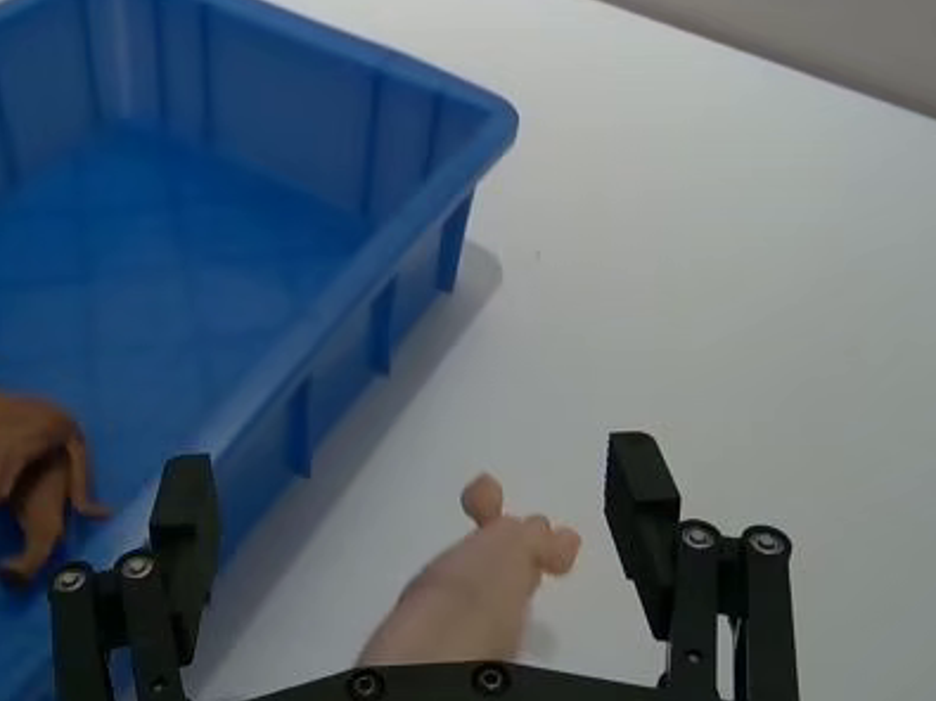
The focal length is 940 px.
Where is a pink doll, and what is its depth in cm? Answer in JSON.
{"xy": [465, 595], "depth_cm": 20.5}
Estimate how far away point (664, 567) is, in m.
0.150
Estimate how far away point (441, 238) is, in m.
0.317
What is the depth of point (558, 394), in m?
0.311
